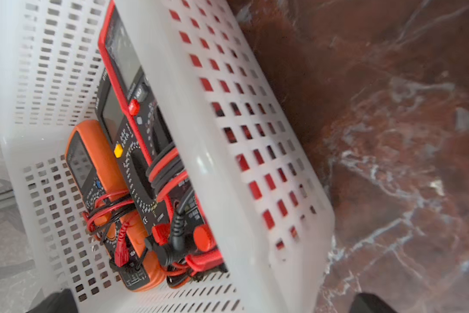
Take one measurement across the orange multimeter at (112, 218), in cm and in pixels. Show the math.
True size ≈ 16.7 cm
Opposite edges: (73, 129), (143, 290)
Size in the image = √((143 - 73)² + (290 - 129)²) = 176 px
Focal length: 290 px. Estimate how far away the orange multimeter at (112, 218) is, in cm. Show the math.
Depth = focal length × true size / size in the image = 290 × 16.7 / 176 = 27.5 cm
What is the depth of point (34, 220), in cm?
33.5
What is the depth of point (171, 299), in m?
0.241
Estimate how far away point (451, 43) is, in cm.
11.7
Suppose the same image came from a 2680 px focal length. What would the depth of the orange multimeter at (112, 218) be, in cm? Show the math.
Depth = focal length × true size / size in the image = 2680 × 16.7 / 176 = 254.3 cm
